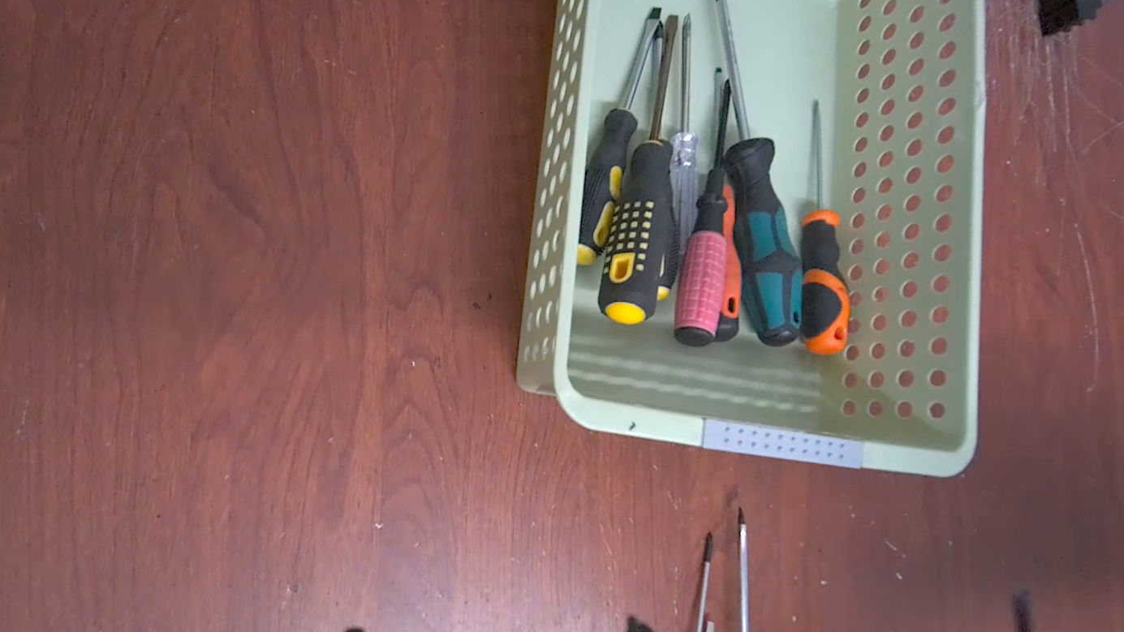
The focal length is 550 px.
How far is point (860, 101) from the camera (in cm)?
34.3
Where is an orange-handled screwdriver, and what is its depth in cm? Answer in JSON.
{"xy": [824, 326], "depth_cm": 30.8}
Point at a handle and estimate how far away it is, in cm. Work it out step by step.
Pixel: (639, 251)
Endpoints: (626, 324), (662, 140)
Apparent size = sqrt((662 - 626)^2 + (324 - 140)^2) = 187 px
Actual size ≈ 9.9 cm
Distance from the camera = focal length * actual size / apparent size = 550 * 9.9 / 187 = 29.1 cm
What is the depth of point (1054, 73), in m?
0.414
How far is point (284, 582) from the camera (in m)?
0.251
